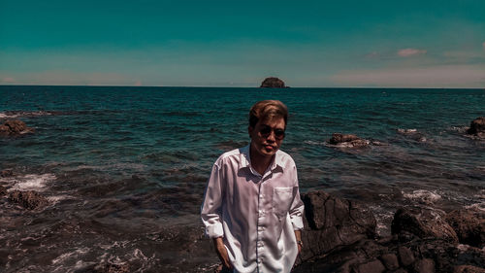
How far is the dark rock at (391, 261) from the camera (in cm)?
442.8
